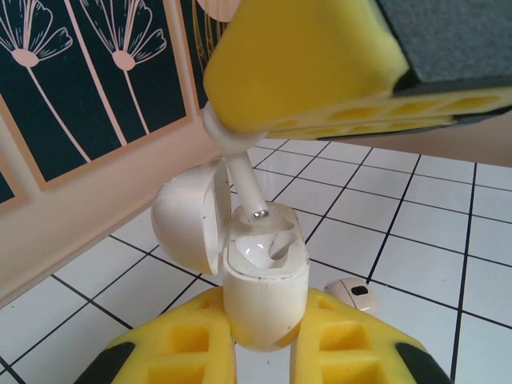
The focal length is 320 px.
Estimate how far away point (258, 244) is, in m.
0.074
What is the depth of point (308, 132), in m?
0.085
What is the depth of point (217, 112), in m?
0.069
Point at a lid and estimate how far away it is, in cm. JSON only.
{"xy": [190, 211], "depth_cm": 6.7}
